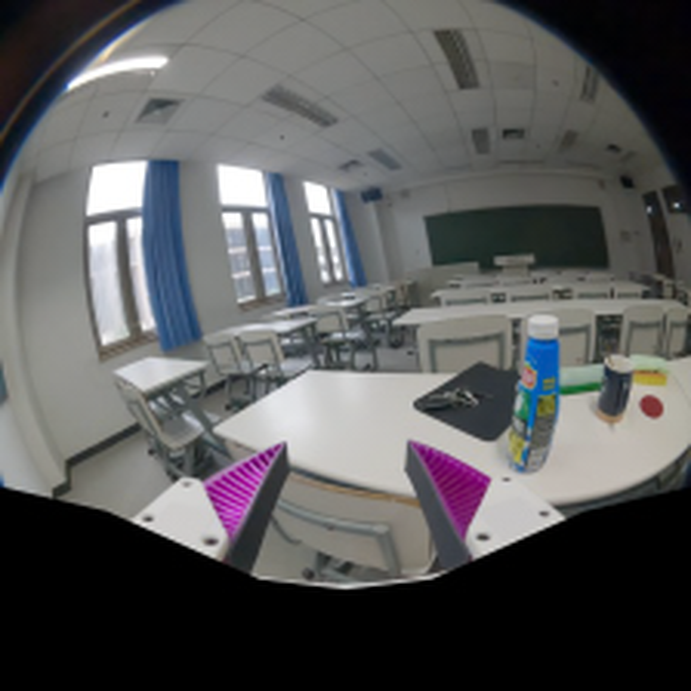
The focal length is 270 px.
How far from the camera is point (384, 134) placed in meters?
2.99

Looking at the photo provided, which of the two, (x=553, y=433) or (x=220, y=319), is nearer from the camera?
(x=553, y=433)

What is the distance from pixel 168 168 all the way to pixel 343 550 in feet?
12.43

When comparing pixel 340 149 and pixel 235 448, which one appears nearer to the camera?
pixel 235 448

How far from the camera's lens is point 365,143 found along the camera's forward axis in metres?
3.24

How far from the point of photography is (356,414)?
569 millimetres

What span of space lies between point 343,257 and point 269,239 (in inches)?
78.42

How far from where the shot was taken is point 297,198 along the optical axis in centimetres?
428.3

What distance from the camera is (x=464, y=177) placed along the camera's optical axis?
477.9 centimetres

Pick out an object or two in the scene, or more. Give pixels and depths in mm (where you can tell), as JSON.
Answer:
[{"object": "green blackboard", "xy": [510, 232], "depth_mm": 4598}, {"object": "tall clear bottle", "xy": [541, 393]}, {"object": "white table", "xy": [371, 427], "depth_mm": 510}, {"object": "chair", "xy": [310, 532]}]

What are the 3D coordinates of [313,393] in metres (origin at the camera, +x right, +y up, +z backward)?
(-0.088, -0.132, -0.720)

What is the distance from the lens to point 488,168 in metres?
4.33

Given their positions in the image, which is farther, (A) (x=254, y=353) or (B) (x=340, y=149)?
(B) (x=340, y=149)

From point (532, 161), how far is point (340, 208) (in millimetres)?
4587

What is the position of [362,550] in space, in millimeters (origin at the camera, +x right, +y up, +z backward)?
(35, -430, -439)

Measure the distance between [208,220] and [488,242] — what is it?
5.25 m

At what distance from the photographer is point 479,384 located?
561 millimetres

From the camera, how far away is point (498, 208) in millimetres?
4578
